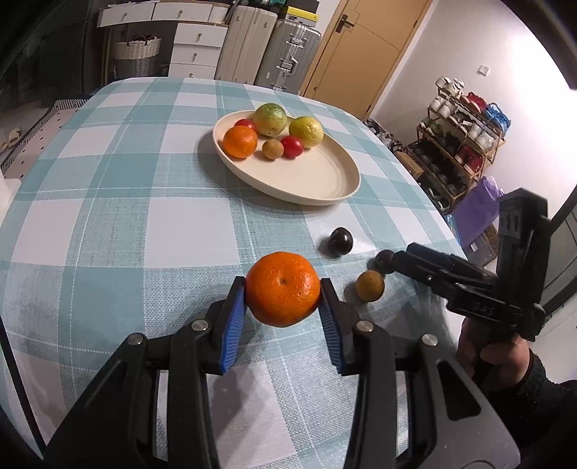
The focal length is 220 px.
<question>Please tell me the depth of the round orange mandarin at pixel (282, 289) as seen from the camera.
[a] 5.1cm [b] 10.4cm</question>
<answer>[b] 10.4cm</answer>
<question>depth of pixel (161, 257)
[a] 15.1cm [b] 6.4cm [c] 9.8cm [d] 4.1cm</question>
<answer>[a] 15.1cm</answer>
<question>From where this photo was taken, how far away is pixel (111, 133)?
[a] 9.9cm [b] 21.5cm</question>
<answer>[b] 21.5cm</answer>
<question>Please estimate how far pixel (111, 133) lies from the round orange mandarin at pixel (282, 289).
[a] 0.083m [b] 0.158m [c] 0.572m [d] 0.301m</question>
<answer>[d] 0.301m</answer>
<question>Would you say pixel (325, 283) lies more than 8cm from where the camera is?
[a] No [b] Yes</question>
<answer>[b] Yes</answer>
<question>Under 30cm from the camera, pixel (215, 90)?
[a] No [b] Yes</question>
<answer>[a] No</answer>
